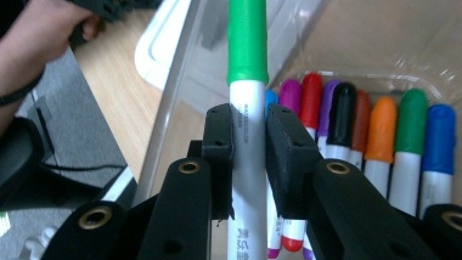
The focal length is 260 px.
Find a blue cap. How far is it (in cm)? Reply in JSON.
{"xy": [439, 136], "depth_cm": 17.2}
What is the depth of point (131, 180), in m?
0.279
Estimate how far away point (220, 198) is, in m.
0.083
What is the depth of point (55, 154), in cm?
125.2
